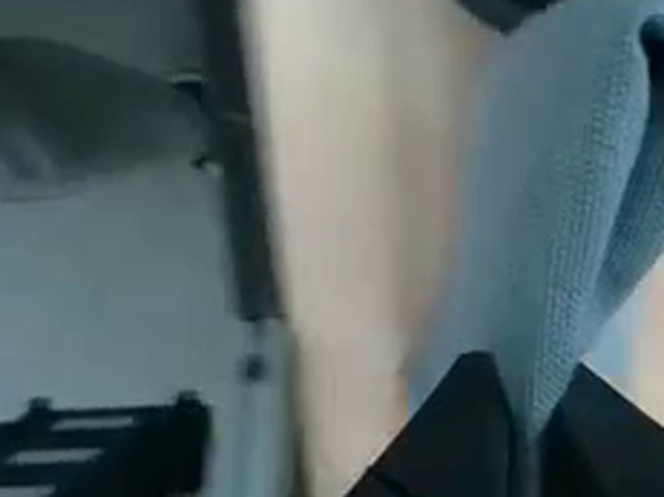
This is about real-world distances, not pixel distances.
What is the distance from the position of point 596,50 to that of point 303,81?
226mm

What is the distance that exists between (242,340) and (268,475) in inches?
1.94

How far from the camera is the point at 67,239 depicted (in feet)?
3.729

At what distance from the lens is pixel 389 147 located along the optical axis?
32.0 cm

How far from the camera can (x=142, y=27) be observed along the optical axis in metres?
1.037

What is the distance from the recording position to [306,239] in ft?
1.103

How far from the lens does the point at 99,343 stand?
1.158 metres

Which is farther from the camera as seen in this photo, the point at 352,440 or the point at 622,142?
the point at 352,440

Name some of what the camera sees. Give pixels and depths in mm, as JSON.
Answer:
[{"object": "grey napkin", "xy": [527, 409], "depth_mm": 91}]

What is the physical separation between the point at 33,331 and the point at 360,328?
921 millimetres

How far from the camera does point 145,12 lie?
103.4 cm

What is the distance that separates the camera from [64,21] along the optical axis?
105.5cm

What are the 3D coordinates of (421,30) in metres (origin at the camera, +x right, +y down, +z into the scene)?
(0.030, -0.072, 0.309)

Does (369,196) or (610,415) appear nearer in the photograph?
(610,415)

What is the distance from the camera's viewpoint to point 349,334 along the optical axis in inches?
13.34

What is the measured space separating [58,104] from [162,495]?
1.395ft

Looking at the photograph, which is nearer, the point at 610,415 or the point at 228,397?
the point at 610,415

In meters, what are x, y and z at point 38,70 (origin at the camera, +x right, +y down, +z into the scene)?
(-0.221, -0.136, 0.746)
